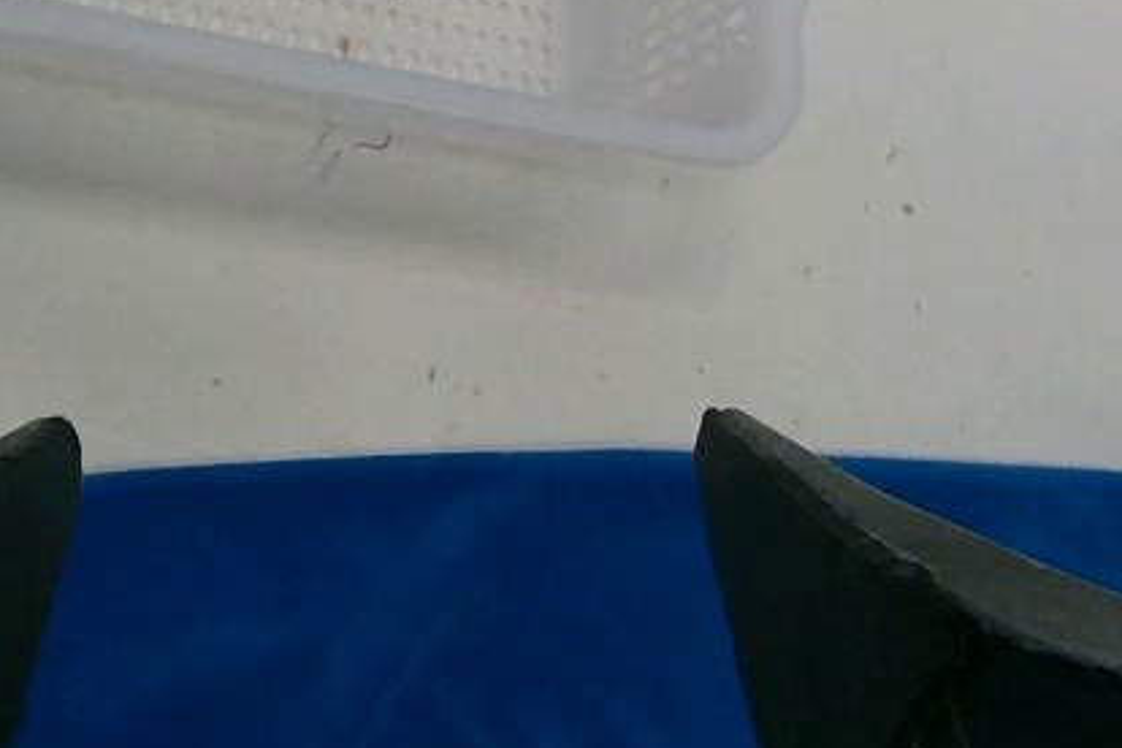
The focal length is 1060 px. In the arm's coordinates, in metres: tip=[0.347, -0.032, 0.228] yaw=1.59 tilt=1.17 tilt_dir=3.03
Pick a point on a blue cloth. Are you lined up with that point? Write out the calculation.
Blue cloth: pixel (410, 676)
Going straight down, the gripper lands at: (214, 520)
Error right in the image ≈ 0.066 m
Error up in the image ≈ -0.048 m
Image right, in the arm's axes = (cos(yaw), sin(yaw)) = (cos(1.59), sin(1.59)) = (-0.019, 1.000)
Image up, in the arm's axes = (-sin(yaw), cos(yaw)) = (-1.000, -0.019)
Move = error right · image right + error up · image up = 0.066 · (-0.019, 1.000) + (-0.048) · (-1.000, -0.019) = (0.047, 0.067) m
Target = tip + move = (0.347, -0.032) + (0.047, 0.067) = (0.394, 0.035) m
Distance to move = √(0.047² + 0.067²) = 0.082 m
Lined up (within 0.02 m)? 0.082 ≥ 0.02, so no
